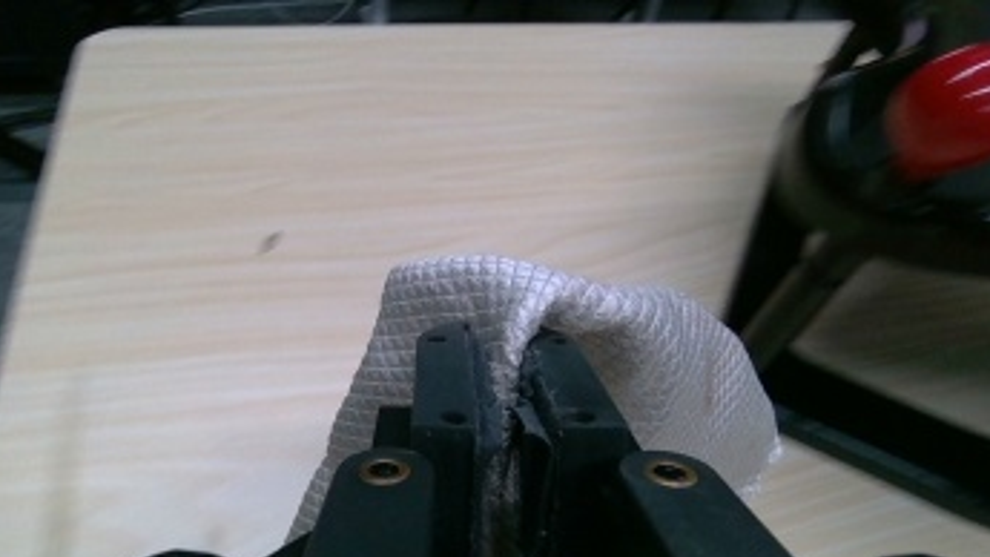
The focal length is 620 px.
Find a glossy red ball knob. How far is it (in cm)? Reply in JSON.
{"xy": [965, 107], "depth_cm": 15.9}
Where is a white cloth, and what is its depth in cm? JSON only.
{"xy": [664, 354], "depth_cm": 12.8}
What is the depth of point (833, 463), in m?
0.260
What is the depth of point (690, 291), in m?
0.314
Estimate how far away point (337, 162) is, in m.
0.349
